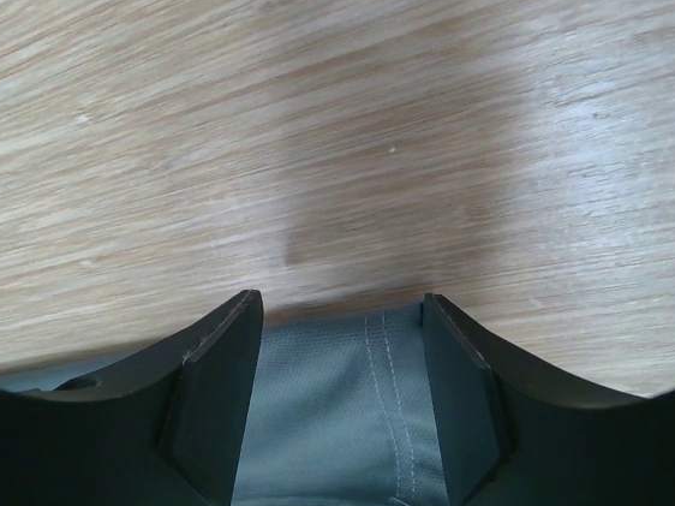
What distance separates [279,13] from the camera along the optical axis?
0.421 feet

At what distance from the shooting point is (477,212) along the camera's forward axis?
139mm

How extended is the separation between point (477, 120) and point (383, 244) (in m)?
0.047

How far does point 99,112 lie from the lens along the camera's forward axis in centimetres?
15.4

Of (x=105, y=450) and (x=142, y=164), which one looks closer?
(x=105, y=450)

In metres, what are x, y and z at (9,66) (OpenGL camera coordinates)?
(-0.108, 0.062, -0.155)

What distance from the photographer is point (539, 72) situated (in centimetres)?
11.9

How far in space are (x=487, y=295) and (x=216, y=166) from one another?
0.316 feet

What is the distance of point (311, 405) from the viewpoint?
0.606 feet

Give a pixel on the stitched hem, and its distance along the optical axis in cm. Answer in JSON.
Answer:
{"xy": [382, 367], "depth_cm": 17.0}

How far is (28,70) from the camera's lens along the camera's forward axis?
0.154 m

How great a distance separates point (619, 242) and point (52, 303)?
0.698ft

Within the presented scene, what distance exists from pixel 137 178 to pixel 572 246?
142 millimetres

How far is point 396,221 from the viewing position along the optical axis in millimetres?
146

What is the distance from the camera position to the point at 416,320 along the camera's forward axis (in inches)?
6.24

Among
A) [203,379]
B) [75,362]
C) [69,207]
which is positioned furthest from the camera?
[75,362]

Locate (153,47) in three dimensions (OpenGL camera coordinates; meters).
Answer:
(-0.055, 0.062, -0.141)

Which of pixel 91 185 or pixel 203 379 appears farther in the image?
pixel 91 185
